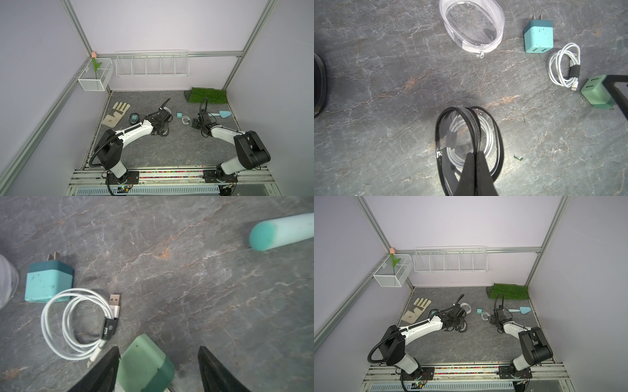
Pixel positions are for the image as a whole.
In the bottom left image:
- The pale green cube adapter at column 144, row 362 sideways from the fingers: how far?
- Left 1.2 centimeters.
